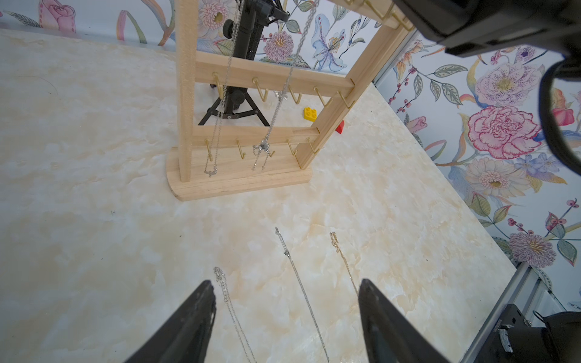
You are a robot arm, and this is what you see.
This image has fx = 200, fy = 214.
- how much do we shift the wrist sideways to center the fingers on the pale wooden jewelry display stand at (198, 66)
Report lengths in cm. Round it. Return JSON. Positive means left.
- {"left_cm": 8}
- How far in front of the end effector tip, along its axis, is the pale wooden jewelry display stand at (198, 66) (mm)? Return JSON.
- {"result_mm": 142}
